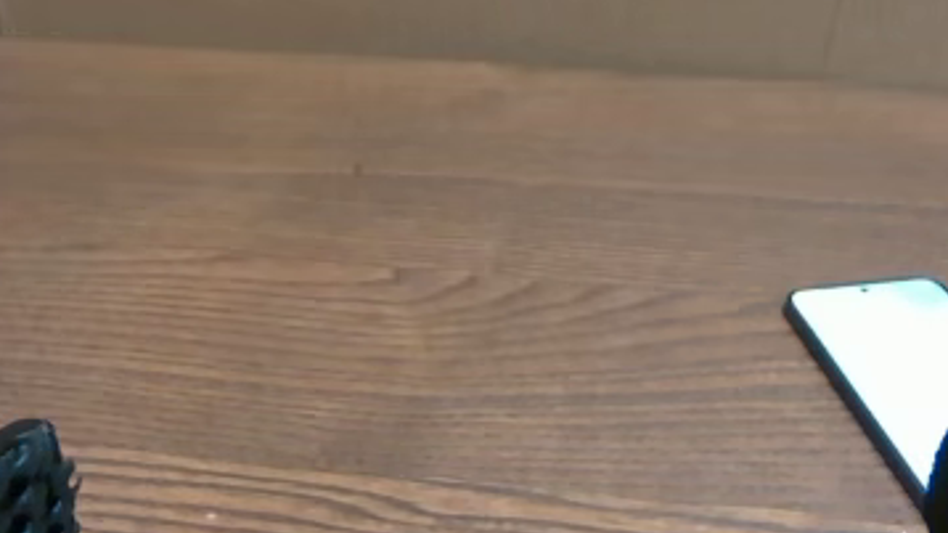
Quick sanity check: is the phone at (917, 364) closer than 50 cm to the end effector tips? yes
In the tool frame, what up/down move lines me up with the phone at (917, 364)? down: 14.9 cm
